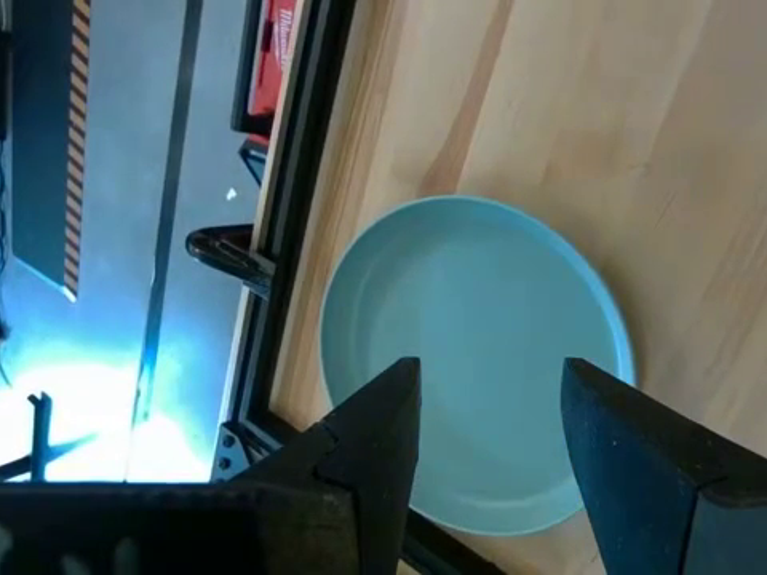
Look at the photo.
end effector to the teal plate at (x=473, y=320) axial: 17.0 cm
